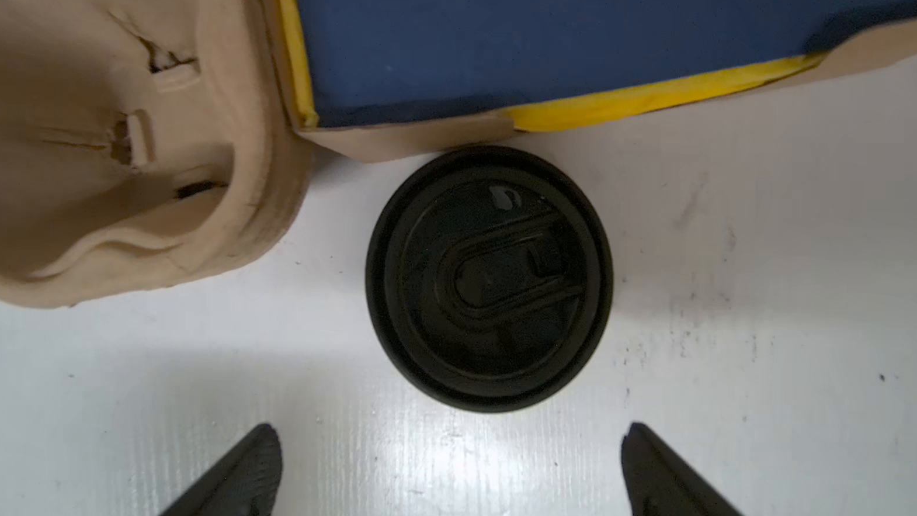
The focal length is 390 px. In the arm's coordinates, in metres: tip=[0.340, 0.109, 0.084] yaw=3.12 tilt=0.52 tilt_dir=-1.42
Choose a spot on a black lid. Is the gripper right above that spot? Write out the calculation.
Black lid: at (489, 259)
Going straight down, the gripper lands at: (459, 375)
Gap right in the picture ≈ 0.012 m
Gap up in the picture ≈ 0.039 m
Picture right, in the arm's axes = (cos(yaw), sin(yaw)) = (cos(3.12), sin(3.12)) = (-1.000, 0.022)
Picture up, in the arm's axes = (-sin(yaw), cos(yaw)) = (-0.022, -1.000)
Move = gap right · picture right + gap up · picture up = 0.012 · (-1.000, 0.022) + 0.039 · (-0.022, -1.000) = (-0.013, -0.039) m
Target = tip + move = (0.340, 0.109) + (-0.013, -0.039) = (0.327, 0.070) m
Distance to move = √((-0.013)² + (-0.039)²) = 0.041 m
Lined up (within 0.02 m)? 0.041 ≥ 0.02, so no
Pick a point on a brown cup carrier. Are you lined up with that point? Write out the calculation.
Brown cup carrier: at (111, 160)
Going straight down, the gripper lands at: (459, 375)
Gap right in the picture ≈ -0.125 m
Gap up in the picture ≈ 0.074 m
Picture right, in the arm's axes = (cos(yaw), sin(yaw)) = (cos(3.12), sin(3.12)) = (-1.000, 0.022)
Picture up, in the arm's axes = (-sin(yaw), cos(yaw)) = (-0.022, -1.000)
Move = gap right · picture right + gap up · picture up = -0.125 · (-1.000, 0.022) + 0.074 · (-0.022, -1.000) = (0.123, -0.077) m
Target = tip + move = (0.340, 0.109) + (0.123, -0.077) = (0.463, 0.032) m
Distance to move = √(0.123² + (-0.077)²) = 0.145 m
Lined up (within 0.02 m)? 0.145 ≥ 0.02, so no
